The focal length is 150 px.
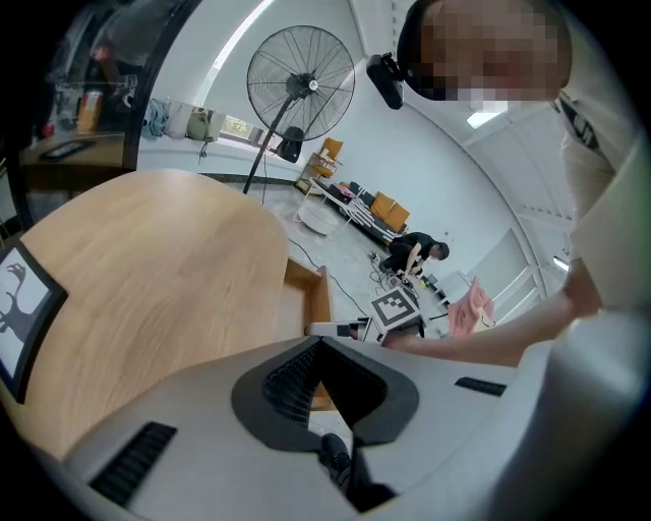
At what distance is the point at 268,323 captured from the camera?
0.218 m

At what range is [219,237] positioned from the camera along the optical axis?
27.0cm

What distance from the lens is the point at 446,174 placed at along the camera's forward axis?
2.353 m

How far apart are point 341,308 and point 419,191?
300.8 cm

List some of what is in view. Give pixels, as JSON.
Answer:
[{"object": "tabletop", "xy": [152, 275]}, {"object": "drawer", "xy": [305, 296]}]

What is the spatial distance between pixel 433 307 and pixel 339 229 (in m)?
2.323

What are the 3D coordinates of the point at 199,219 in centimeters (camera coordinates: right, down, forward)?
(-26.0, -9.0, 26.8)

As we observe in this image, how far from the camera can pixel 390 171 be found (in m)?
2.687

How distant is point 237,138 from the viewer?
1.282m

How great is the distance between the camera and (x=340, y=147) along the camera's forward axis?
2.458 metres

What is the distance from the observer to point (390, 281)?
1820mm

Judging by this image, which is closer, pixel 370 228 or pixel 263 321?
pixel 263 321

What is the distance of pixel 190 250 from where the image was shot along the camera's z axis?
0.212 m

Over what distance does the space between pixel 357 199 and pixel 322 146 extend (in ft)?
3.891

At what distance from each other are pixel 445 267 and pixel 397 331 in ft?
12.661

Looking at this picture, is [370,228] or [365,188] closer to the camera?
[370,228]

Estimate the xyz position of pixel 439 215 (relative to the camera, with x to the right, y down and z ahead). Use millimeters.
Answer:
(2429, -972, 2677)

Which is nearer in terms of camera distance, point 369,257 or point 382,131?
point 369,257
